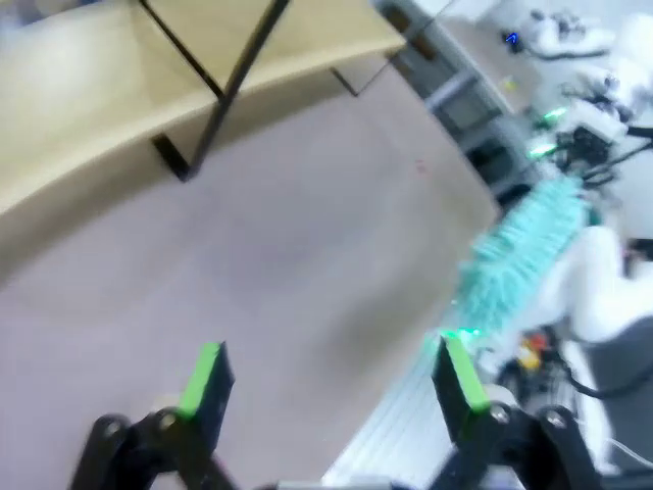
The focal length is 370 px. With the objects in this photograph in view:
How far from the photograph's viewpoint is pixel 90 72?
0.266 metres

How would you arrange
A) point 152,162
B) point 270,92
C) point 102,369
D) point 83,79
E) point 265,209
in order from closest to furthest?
1. point 83,79
2. point 102,369
3. point 152,162
4. point 265,209
5. point 270,92

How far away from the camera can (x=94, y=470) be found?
69mm

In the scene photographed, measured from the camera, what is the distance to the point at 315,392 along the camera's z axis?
0.452 m

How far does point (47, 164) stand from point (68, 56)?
5.07 inches

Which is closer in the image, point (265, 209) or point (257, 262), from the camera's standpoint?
point (257, 262)

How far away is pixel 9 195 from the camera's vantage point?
199 millimetres

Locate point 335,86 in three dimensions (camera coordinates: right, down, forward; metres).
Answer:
(0.017, -0.323, 0.682)

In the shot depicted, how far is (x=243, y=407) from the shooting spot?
15.59 inches

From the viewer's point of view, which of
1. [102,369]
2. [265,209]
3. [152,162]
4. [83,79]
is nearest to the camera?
[83,79]

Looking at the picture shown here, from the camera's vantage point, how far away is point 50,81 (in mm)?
242

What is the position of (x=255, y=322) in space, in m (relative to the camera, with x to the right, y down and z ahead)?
(-0.086, 0.087, 0.442)

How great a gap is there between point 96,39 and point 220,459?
468 mm

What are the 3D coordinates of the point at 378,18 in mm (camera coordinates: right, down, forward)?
(91, -405, 558)

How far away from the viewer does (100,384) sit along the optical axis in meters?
0.318

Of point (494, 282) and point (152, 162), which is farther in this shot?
point (152, 162)

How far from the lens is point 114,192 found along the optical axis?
39.6 cm

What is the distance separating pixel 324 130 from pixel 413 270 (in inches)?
11.23

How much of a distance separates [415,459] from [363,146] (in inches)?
23.24

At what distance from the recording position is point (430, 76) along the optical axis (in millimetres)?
2558

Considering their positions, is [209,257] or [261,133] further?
[261,133]

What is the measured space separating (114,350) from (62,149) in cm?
21.5

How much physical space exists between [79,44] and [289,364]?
437 millimetres
